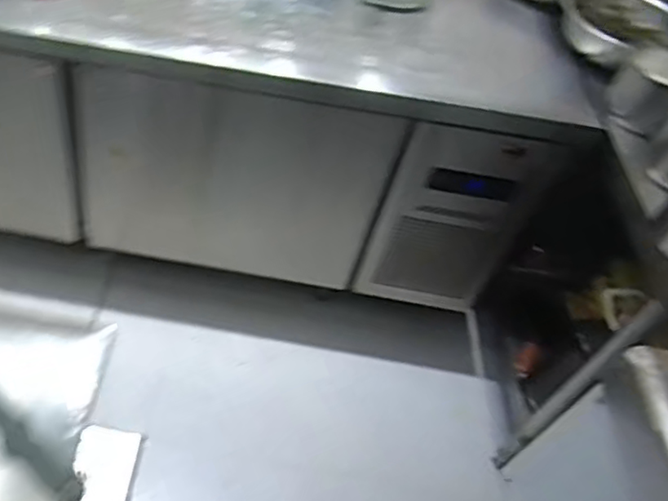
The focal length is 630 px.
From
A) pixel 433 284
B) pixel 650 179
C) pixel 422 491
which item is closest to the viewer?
pixel 650 179

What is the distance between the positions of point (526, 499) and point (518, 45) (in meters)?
0.880

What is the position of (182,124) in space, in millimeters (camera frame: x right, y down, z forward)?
(-438, -362, 1766)

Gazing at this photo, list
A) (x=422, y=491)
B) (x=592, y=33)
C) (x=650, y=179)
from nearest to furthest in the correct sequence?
(x=650, y=179) → (x=592, y=33) → (x=422, y=491)

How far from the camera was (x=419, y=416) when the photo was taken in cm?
170.1

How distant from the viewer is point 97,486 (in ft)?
4.500

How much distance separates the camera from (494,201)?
1544 mm

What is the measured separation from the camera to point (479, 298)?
188.2 centimetres

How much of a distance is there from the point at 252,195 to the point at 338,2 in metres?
0.585

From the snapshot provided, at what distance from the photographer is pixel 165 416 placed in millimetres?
1545

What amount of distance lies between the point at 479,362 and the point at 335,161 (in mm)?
703

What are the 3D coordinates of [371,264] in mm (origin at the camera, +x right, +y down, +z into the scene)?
(86, 36, 1693)

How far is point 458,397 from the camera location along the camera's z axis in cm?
173.8

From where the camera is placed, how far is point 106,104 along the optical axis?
1709 mm

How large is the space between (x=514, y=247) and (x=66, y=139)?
113.1 centimetres

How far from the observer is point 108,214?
1.602m

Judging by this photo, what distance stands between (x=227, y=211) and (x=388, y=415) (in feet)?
2.362

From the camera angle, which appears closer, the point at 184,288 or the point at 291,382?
the point at 291,382

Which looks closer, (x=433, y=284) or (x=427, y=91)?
(x=427, y=91)

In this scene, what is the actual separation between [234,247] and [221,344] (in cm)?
30.7

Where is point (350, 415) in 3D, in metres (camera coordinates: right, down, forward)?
(0.031, 0.419, 1.657)

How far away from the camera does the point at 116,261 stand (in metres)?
1.855

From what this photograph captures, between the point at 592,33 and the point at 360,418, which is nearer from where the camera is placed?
the point at 592,33
